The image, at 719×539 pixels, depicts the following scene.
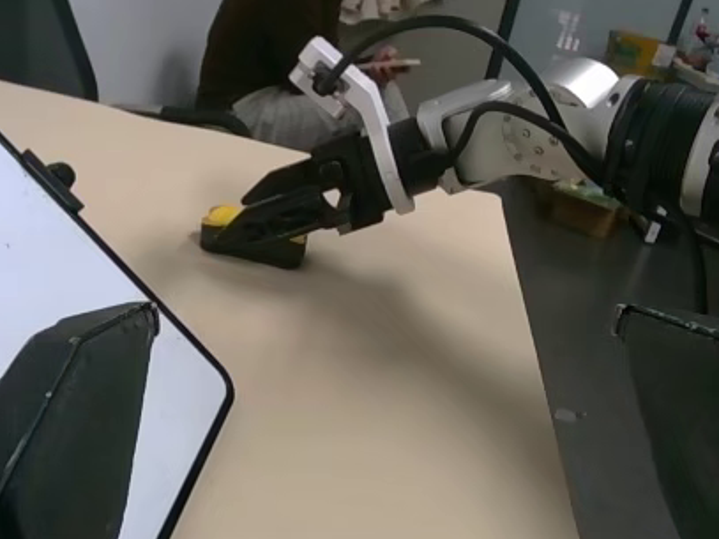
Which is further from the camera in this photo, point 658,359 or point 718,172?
point 718,172

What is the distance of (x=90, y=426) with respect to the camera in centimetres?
7.5

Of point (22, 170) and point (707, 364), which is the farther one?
point (22, 170)

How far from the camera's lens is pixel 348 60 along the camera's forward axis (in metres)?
0.419

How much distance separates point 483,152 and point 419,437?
0.175 meters

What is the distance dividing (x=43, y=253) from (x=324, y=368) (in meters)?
0.168

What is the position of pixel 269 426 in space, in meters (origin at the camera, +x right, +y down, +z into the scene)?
(-0.045, 0.079, 0.350)

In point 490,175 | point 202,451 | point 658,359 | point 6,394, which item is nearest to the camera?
point 6,394

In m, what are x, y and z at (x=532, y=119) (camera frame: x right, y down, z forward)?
(0.094, -0.082, 0.385)

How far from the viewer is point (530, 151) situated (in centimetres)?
41.2

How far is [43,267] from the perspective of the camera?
29.5cm

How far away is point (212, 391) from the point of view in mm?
337

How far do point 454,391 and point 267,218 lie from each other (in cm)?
16.3

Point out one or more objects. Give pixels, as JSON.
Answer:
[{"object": "seated person", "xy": [308, 6]}]

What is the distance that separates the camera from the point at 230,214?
1.585 ft

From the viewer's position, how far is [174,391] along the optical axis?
31.7 centimetres

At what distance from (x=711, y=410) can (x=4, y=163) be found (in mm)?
307

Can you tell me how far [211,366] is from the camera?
13.69 inches
